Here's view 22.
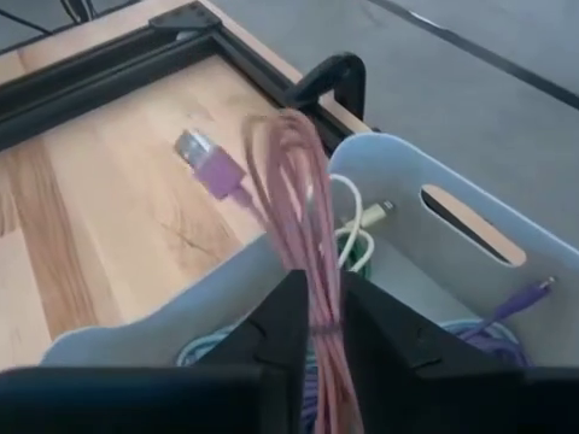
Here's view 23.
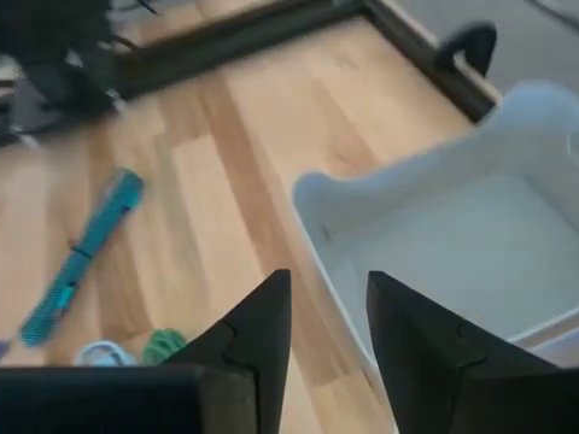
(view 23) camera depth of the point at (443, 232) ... 0.288 m.
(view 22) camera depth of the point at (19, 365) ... 0.229 m.
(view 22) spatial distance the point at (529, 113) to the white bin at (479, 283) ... 1.588 m.
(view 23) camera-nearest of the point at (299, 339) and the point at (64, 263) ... The point at (299, 339).
